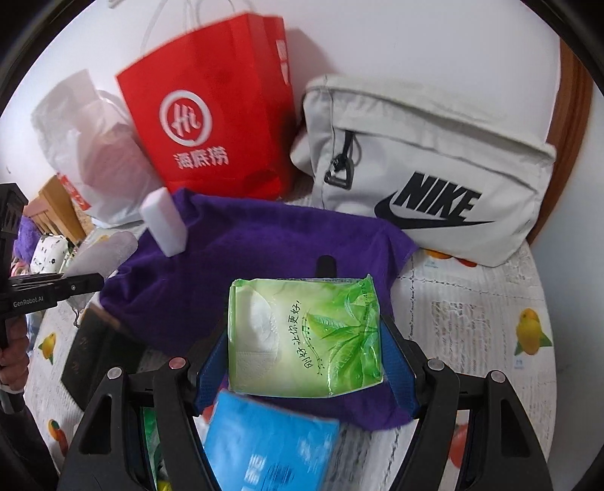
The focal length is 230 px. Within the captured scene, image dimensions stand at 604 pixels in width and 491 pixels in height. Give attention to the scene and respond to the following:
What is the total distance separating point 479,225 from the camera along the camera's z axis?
0.205 metres

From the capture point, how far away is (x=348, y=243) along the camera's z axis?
26.2 centimetres

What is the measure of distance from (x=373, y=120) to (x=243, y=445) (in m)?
0.293

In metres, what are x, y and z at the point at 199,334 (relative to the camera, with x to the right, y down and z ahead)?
(-0.113, 0.082, 0.218)

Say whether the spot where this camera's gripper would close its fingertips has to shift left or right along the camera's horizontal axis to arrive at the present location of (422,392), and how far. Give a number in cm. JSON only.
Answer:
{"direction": "right", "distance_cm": 3.8}

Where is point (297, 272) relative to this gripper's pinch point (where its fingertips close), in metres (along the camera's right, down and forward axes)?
(-0.012, -0.019, 0.130)

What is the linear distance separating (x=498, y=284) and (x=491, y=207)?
106mm

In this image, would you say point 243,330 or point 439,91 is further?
point 439,91

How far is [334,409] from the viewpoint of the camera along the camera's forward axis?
140 mm

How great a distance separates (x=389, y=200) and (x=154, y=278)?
30.5 cm

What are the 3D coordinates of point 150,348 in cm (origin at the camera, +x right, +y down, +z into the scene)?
(-18.5, 10.8, 21.2)

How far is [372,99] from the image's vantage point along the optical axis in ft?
0.612

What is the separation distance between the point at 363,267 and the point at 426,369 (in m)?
0.173

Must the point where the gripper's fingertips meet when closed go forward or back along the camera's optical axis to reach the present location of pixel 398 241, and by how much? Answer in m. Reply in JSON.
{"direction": "forward", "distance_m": 0.101}

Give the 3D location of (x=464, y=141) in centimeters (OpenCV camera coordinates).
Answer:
(16.3, -11.9, 17.7)

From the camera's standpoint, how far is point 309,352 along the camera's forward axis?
0.317 feet

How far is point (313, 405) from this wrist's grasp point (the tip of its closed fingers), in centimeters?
7.1

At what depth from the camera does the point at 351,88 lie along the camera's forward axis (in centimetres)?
18.6

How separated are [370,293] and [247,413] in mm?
113

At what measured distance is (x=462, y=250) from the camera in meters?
0.235

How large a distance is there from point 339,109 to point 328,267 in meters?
0.174

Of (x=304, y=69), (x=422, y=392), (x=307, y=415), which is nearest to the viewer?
(x=422, y=392)

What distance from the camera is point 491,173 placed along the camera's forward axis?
177 millimetres

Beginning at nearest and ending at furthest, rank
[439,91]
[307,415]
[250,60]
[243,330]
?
[243,330], [307,415], [250,60], [439,91]

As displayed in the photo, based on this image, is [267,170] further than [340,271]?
Yes

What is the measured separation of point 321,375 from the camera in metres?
0.094

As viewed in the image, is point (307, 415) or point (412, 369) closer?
point (412, 369)
